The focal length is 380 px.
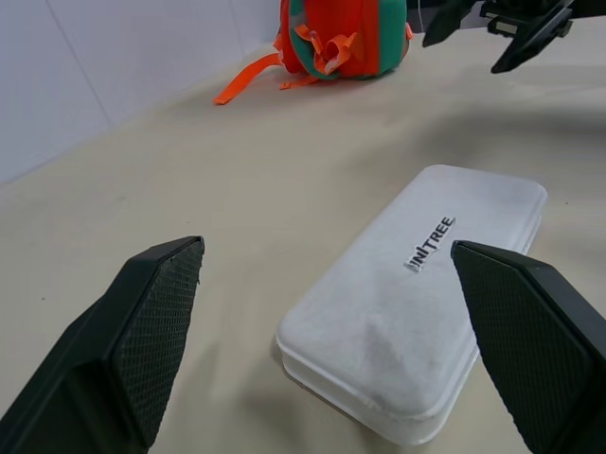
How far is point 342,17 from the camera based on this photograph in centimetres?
46.7

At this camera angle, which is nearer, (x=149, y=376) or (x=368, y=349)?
(x=149, y=376)

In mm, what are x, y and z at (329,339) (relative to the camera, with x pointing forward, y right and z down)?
(162, 12, 48)

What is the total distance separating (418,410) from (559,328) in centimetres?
8.4

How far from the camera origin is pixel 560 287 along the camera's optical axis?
0.228ft

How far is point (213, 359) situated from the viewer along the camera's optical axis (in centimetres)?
19.7

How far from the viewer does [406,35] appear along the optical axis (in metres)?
0.50

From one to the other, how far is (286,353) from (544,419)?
0.378 feet

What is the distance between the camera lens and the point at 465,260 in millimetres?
98

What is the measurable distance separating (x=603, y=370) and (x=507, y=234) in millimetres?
160

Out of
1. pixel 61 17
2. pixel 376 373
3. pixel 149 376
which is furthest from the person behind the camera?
pixel 61 17

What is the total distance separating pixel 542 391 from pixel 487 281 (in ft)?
0.09

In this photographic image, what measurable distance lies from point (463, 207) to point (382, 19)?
0.34 m

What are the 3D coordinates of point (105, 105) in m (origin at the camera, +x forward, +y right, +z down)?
(0.557, -0.297, -0.186)

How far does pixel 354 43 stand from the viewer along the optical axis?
0.49 meters

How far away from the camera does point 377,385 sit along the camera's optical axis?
0.461ft

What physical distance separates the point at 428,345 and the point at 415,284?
0.04 meters

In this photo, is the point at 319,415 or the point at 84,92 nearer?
the point at 319,415

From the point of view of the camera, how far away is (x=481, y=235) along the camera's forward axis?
203 mm

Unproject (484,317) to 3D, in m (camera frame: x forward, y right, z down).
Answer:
(0.087, 0.042, 0.021)

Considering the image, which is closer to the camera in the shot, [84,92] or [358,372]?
[358,372]

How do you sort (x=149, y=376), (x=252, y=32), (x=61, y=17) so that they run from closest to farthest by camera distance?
(x=149, y=376) → (x=61, y=17) → (x=252, y=32)

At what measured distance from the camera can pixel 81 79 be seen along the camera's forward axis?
524 mm
